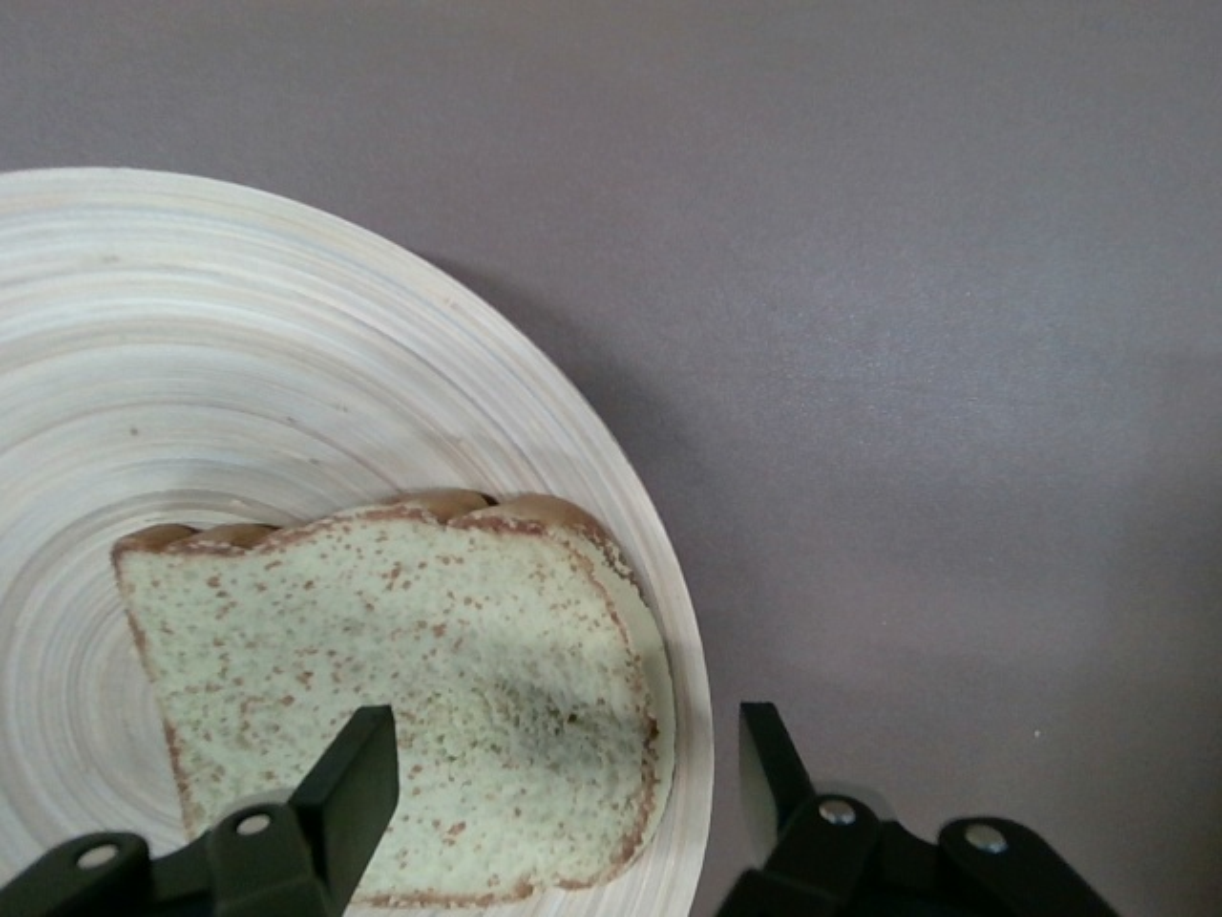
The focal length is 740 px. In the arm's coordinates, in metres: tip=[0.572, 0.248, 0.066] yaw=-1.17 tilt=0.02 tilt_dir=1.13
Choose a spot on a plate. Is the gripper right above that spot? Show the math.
Plate: pixel (222, 354)
Where the gripper would land: (571, 696)
Gap right in the picture ~ -0.092 m
Gap up in the picture ~ 0.086 m
Picture right, in the arm's axes = (cos(yaw), sin(yaw)) = (cos(-1.17), sin(-1.17)) = (0.390, -0.921)
Picture up, in the arm's axes = (-sin(yaw), cos(yaw)) = (0.921, 0.390)
Move = gap right * picture right + gap up * picture up = -0.092 * (0.390, -0.921) + 0.086 * (0.921, 0.390) = (0.043, 0.118) m
New position = tip + move = (0.572, 0.248) + (0.043, 0.118) = (0.615, 0.366) m
Length of the move = sqrt(0.043**2 + 0.118**2) = 0.126 m
Lined up (within 0.02 m)? 0.126 >= 0.02, so no
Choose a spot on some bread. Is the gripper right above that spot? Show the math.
Bread: pixel (499, 621)
Where the gripper would land: (571, 696)
Gap right in the picture ~ -0.019 m
Gap up in the picture ~ 0.018 m
Picture right, in the arm's axes = (cos(yaw), sin(yaw)) = (cos(-1.17), sin(-1.17)) = (0.390, -0.921)
Picture up, in the arm's axes = (-sin(yaw), cos(yaw)) = (0.921, 0.390)
Move = gap right * picture right + gap up * picture up = -0.019 * (0.390, -0.921) + 0.018 * (0.921, 0.390) = (0.009, 0.025) m
New position = tip + move = (0.572, 0.248) + (0.009, 0.025) = (0.581, 0.273) m
Length of the move = sqrt(0.009**2 + 0.025**2) = 0.027 m
Lined up (within 0.02 m)? 0.027 >= 0.02, so no
